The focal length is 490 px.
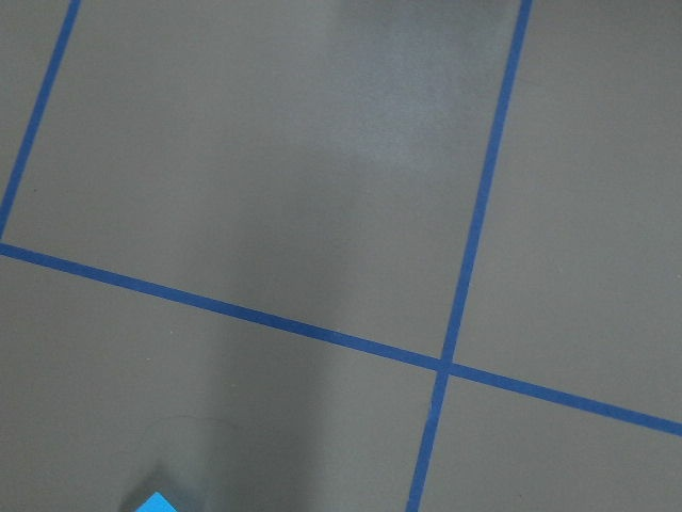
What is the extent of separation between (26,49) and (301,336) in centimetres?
36.5

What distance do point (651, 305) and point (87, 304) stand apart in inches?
18.75

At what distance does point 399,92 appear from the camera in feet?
1.436

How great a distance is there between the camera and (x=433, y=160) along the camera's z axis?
42.9cm

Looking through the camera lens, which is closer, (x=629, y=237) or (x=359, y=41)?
(x=629, y=237)

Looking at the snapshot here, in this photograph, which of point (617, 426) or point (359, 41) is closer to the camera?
point (617, 426)

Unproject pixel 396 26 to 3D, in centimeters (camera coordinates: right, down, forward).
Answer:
(5.1, -20.7, 44.5)

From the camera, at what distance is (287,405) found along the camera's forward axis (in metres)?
0.407

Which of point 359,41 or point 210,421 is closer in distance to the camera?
point 210,421

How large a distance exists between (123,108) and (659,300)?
0.493 m

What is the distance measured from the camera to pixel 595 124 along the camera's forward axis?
43.0cm

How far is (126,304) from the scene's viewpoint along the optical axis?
0.419 metres

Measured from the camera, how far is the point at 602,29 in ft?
1.445

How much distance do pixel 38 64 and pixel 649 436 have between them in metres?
0.619

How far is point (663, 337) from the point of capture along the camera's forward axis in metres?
0.407

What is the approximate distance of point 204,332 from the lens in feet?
1.363

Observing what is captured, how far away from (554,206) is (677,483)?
0.244 m

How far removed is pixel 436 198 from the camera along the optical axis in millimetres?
425

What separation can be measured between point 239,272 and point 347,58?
0.215 metres

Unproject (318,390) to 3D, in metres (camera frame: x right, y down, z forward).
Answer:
(-0.019, 0.113, 0.408)

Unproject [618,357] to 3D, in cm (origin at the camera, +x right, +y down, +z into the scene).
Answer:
(22.9, 8.6, 40.6)
